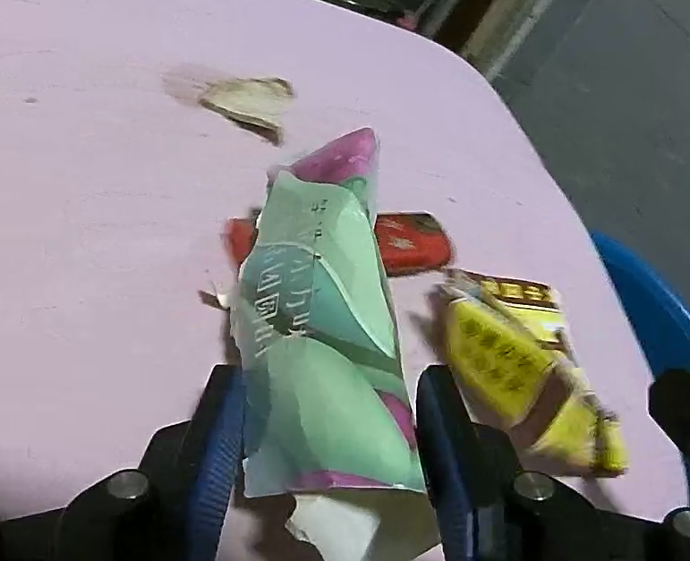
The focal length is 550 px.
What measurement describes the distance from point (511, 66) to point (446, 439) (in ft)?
3.290

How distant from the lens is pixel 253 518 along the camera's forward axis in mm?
115

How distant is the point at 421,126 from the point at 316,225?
157 millimetres

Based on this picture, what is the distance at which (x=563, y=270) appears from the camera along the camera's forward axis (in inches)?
9.33

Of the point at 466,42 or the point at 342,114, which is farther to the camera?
the point at 466,42

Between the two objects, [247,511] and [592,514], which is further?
[247,511]

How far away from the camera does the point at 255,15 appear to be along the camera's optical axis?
258 mm

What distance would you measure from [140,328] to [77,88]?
0.101m

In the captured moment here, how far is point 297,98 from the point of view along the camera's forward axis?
0.747 feet

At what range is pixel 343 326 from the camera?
0.107 meters

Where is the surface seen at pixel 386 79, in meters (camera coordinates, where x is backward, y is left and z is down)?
(-0.274, -0.022, -0.105)

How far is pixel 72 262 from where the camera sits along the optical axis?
0.134m

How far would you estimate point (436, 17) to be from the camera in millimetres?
1059

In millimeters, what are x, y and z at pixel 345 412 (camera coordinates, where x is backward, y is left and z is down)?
(-97, 0, 24)

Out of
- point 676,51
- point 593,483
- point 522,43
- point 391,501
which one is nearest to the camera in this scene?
point 391,501

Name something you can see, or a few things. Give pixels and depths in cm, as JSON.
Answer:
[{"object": "red pack", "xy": [413, 244], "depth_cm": 18.8}, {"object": "dried scrap", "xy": [248, 99], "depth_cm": 21.2}, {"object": "yellow packet", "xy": [521, 372], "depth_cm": 15.1}]

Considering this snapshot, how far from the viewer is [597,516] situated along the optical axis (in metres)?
0.069

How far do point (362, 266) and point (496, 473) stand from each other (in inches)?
2.06
